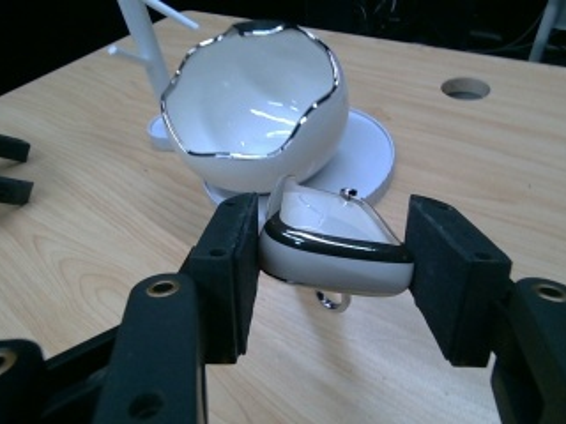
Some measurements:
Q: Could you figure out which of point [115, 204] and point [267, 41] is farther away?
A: point [115, 204]
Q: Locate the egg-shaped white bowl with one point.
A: [250, 106]
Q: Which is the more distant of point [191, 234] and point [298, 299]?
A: point [191, 234]
